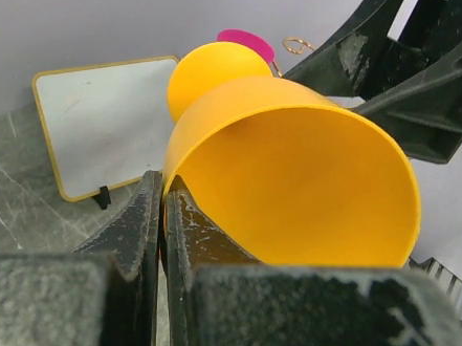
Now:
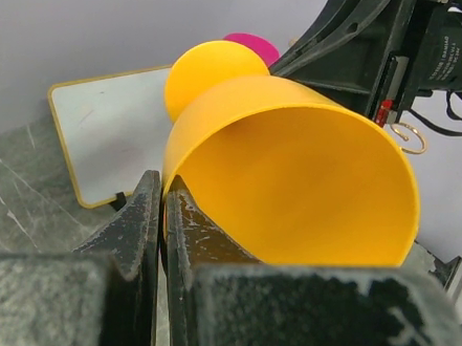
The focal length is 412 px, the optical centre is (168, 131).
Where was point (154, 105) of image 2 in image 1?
[141, 98]
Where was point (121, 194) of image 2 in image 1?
[104, 188]
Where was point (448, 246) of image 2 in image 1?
[423, 248]
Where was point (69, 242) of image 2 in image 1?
[49, 236]
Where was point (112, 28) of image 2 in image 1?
[100, 17]
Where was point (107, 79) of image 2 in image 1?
[94, 69]
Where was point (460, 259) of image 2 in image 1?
[433, 260]
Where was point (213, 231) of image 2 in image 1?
on the gripper
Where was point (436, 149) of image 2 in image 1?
hidden
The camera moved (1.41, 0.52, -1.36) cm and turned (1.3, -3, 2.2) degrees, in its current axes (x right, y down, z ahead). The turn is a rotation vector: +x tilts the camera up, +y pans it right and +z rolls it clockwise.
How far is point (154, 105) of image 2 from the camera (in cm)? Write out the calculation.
Same point in image 1: (141, 98)
Lens distortion: small
Without the rotation = (141, 98) rotated by (-1.3, 3, -2.2) degrees = (162, 108)
Shift in x = 162 - 154 = 8 px, too small to triangulate
Estimated depth ≈ 76.7 cm
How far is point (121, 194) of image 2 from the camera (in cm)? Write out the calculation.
Same point in image 1: (104, 188)
Lens distortion: small
Without the rotation = (104, 188) rotated by (-1.3, 3, -2.2) degrees = (128, 199)
Shift in x = 128 - 121 = 7 px, too small to triangulate
Estimated depth ≈ 68.8 cm
